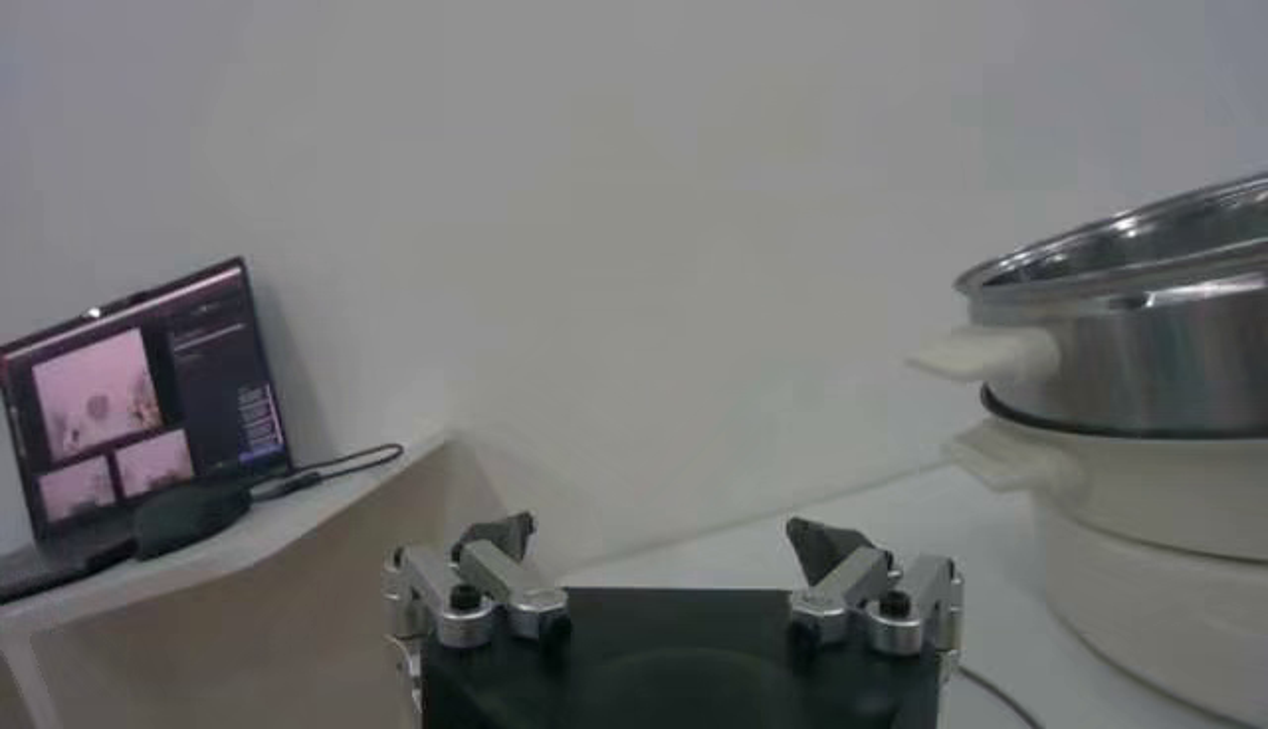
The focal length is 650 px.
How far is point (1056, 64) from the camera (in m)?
0.63
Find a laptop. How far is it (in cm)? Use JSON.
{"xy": [139, 391], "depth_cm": 78.0}
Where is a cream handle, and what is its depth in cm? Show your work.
Position in the image: (979, 353)
Edges: (916, 353), (1058, 353)
Size in the image = 1058 - 916 = 142 px
Physical size ≈ 7.4 cm
Distance from the camera = focal length * physical size / size in the image = 650 * 7.4 / 142 = 33.9 cm
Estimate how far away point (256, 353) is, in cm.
75.5
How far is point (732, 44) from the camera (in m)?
0.68
